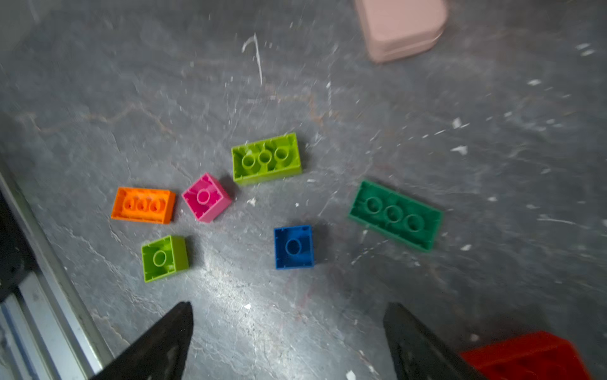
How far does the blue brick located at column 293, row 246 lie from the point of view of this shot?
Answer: 190 millimeters
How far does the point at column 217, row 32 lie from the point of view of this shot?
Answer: 269 millimeters
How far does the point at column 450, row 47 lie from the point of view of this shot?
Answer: 212 millimeters
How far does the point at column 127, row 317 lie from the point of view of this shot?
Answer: 208 millimeters
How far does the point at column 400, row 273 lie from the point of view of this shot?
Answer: 177 millimeters
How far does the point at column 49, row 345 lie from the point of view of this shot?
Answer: 215 millimeters
